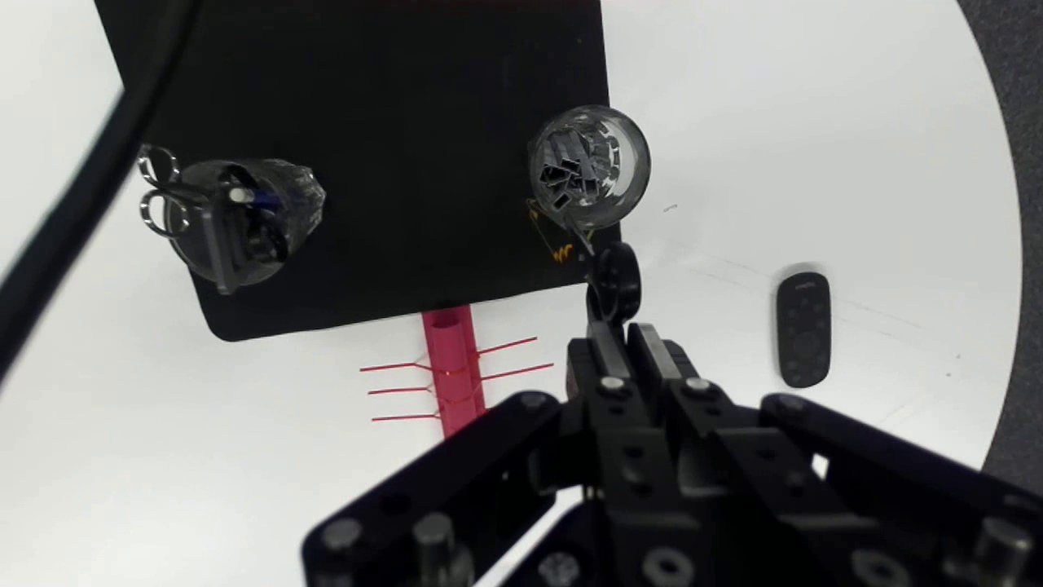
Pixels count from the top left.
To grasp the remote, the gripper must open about 5.4 cm.
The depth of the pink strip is 51.9 cm.
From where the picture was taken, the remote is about 56.6 cm away.
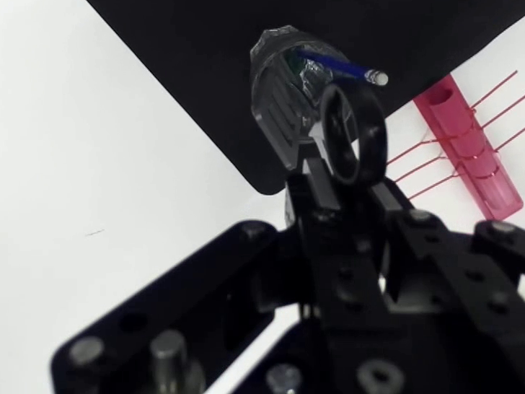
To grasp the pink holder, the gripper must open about 4.4 cm.
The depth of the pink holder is 52.8 cm.
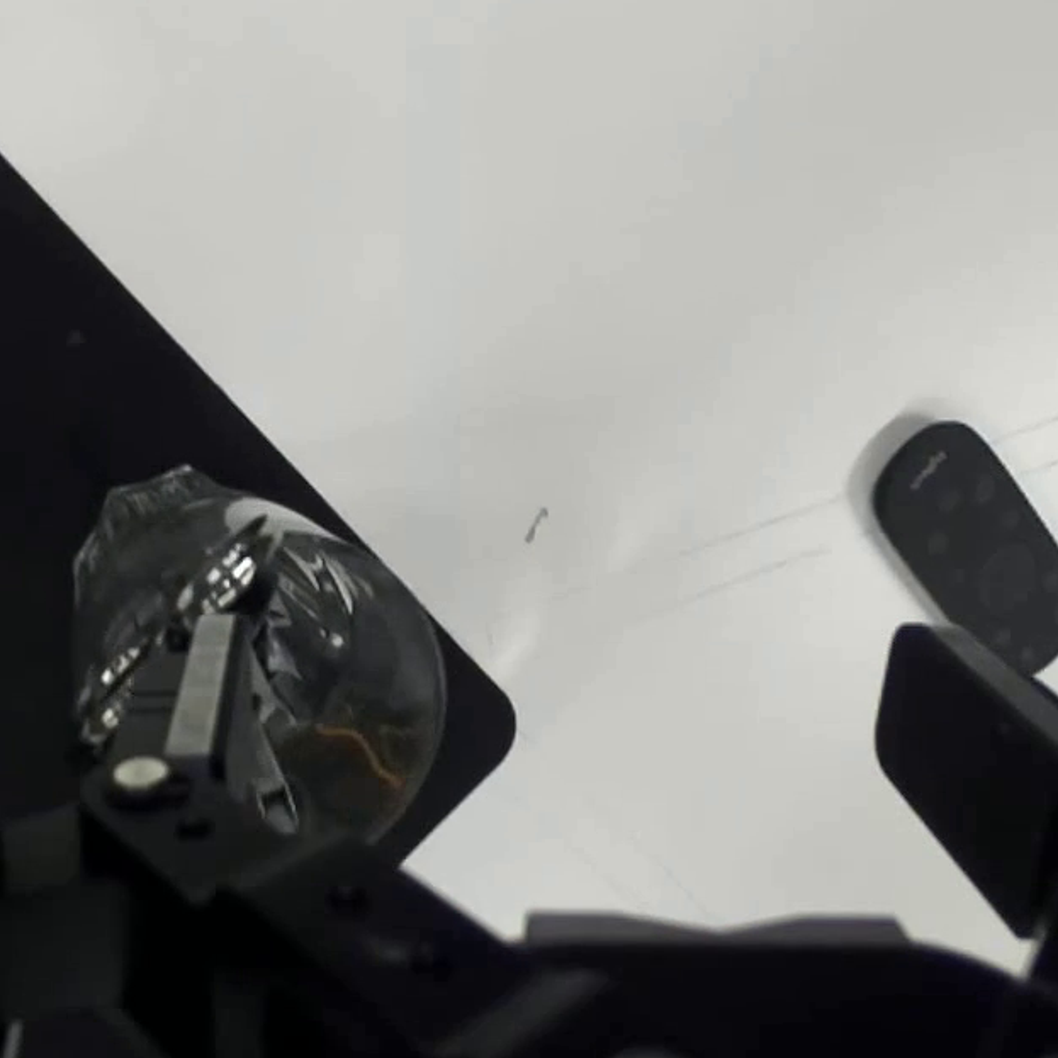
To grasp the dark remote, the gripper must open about 5.8 cm.
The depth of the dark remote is 47.0 cm.
